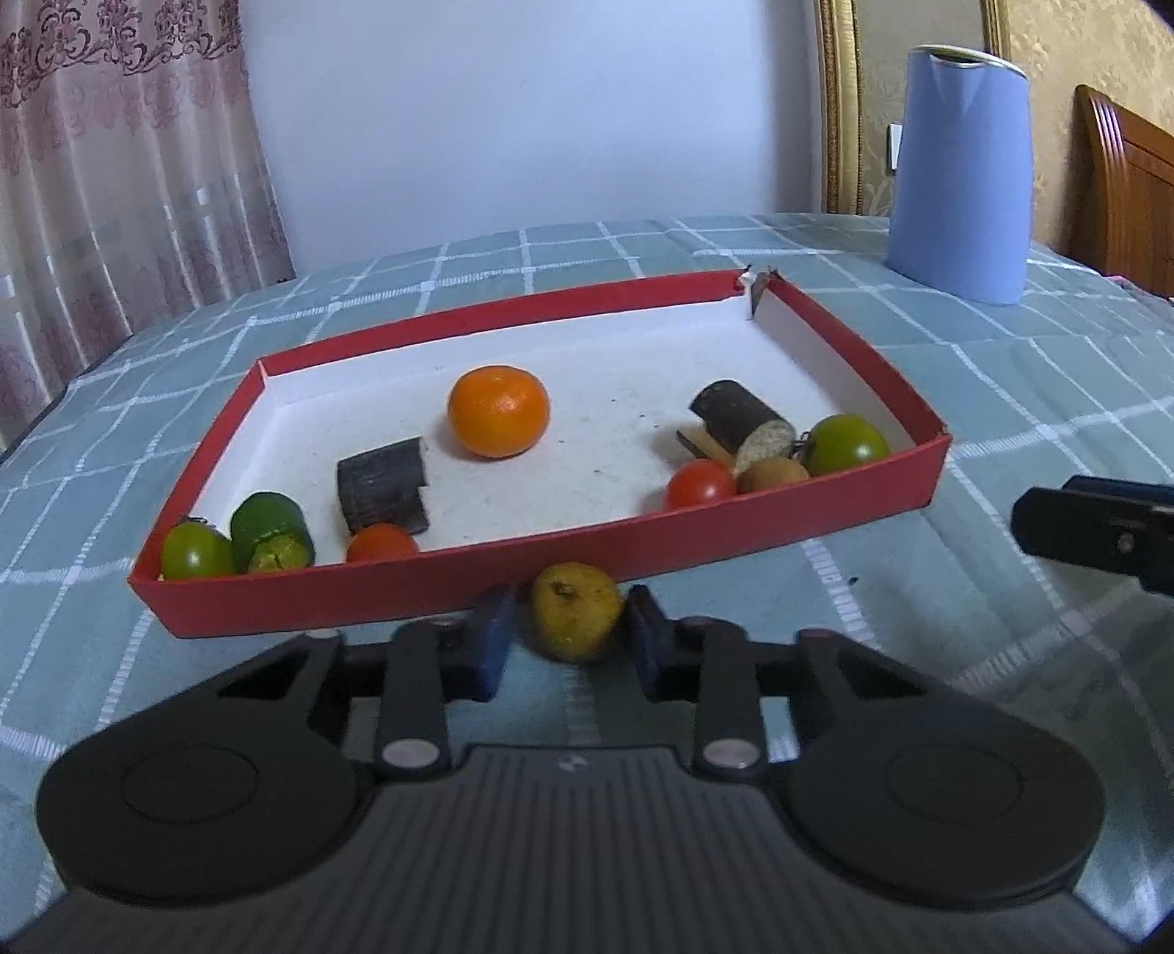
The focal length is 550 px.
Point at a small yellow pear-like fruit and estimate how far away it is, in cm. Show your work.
Location: (574, 610)
Edge pixels: (559, 661), (587, 565)
Size in pixels = sqrt((587 - 559)**2 + (661 - 565)**2) = 100 px
Real size ~ 2.7 cm
Depth = focal length * real size / size in pixels = 550 * 2.7 / 100 = 14.8 cm
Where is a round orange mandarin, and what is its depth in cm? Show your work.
Location: (498, 412)
Edge pixels: (447, 412), (549, 412)
Size in pixels = 549 - 447 = 102 px
Real size ~ 4.3 cm
Depth = focal length * real size / size in pixels = 550 * 4.3 / 102 = 23.2 cm
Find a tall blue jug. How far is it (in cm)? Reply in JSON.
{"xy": [961, 177], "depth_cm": 32.3}
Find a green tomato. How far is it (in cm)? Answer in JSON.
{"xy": [847, 445], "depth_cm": 17.8}
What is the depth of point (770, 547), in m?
0.180
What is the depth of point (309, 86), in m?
0.888
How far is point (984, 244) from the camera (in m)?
0.340
